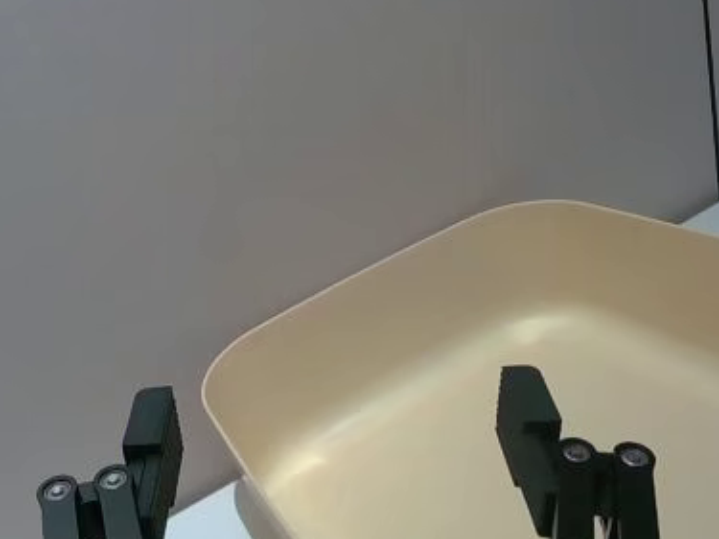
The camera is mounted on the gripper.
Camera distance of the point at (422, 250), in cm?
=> It's about 43.6 cm away.
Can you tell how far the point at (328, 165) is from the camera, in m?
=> It's about 0.401 m away.
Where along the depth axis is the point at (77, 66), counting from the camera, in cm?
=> Roughly 32.2 cm from the viewpoint.
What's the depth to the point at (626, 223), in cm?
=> Somewhere near 41.4 cm.
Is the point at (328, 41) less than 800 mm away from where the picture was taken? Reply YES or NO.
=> YES
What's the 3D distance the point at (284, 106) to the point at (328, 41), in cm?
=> roughly 4.0 cm
